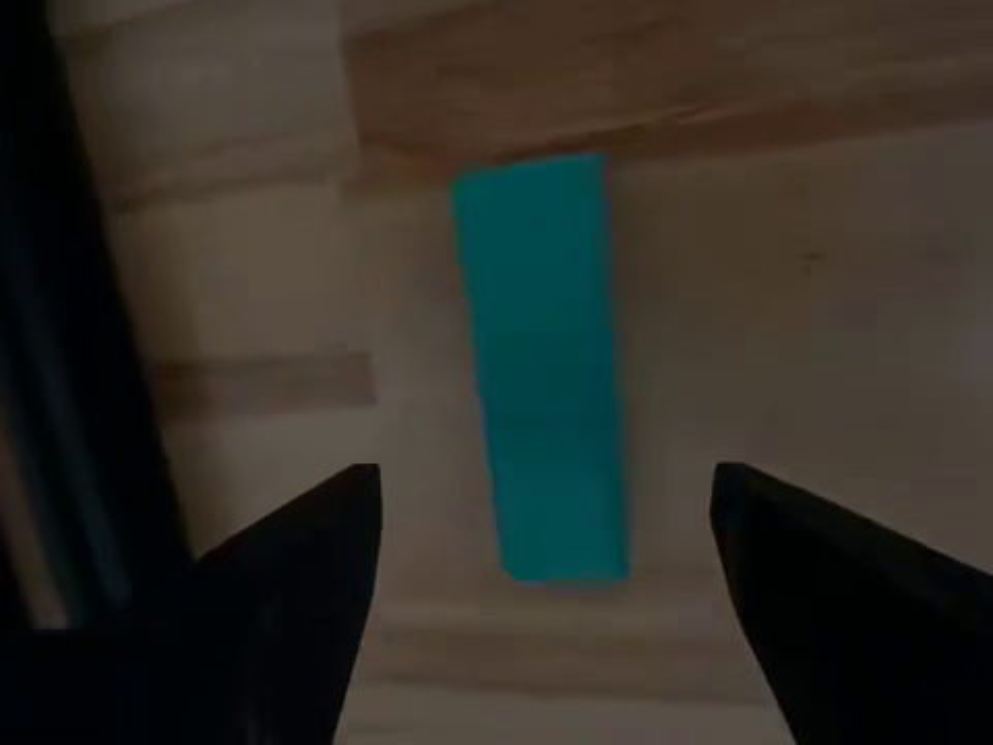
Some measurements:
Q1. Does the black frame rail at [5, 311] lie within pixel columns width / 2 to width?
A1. no

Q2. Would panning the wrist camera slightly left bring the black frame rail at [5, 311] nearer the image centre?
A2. yes

